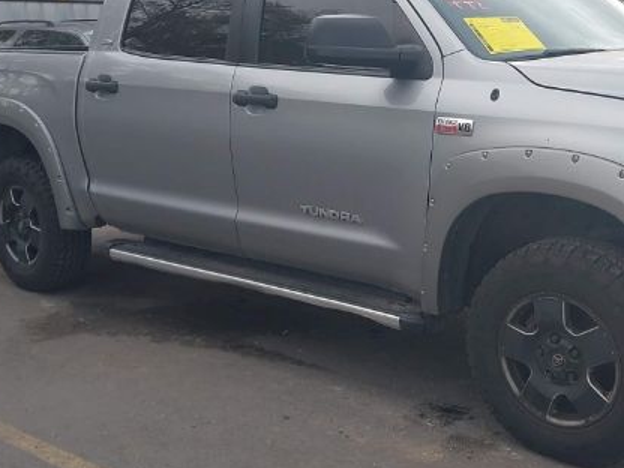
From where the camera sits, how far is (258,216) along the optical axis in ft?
16.4

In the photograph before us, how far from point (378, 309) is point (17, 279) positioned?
301 cm

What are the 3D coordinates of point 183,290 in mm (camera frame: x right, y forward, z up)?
(-788, 6732, -348)

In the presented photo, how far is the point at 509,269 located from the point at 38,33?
13.2 ft

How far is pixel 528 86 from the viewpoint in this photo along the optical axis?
398 centimetres

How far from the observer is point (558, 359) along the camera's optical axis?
3.90m

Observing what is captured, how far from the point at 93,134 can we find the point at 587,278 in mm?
3044

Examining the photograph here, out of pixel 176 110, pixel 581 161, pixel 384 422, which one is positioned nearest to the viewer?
pixel 581 161

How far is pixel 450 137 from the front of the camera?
13.6 feet

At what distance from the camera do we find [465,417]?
4.49m

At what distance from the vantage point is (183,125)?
528 centimetres

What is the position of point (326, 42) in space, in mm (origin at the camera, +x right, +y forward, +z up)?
(57, 4212, 749)

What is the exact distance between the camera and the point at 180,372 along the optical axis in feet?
16.9

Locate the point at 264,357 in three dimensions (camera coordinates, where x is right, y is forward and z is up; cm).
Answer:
(-23, 534, -61)

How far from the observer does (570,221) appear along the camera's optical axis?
410cm

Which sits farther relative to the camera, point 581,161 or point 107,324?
point 107,324

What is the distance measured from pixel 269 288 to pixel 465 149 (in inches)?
48.9

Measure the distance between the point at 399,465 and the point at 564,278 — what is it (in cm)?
95

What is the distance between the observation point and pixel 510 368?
408cm

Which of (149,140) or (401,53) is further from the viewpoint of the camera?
(149,140)

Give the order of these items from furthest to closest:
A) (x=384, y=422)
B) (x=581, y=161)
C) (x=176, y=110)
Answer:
(x=176, y=110) → (x=384, y=422) → (x=581, y=161)

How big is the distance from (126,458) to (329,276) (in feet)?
4.04

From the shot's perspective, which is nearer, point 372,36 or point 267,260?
point 372,36
